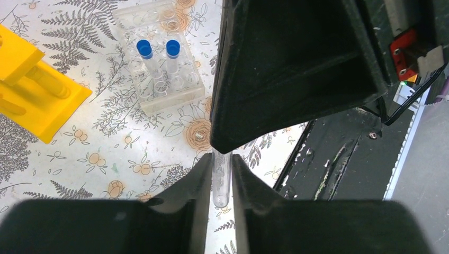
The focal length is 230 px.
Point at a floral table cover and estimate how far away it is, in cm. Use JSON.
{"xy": [119, 153], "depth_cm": 26.8}
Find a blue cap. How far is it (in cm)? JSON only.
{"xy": [144, 47], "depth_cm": 21.1}
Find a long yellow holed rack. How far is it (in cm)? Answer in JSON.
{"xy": [42, 96], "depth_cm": 26.1}
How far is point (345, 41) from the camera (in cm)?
7.9
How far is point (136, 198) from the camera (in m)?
0.26
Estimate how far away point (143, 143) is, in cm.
27.4
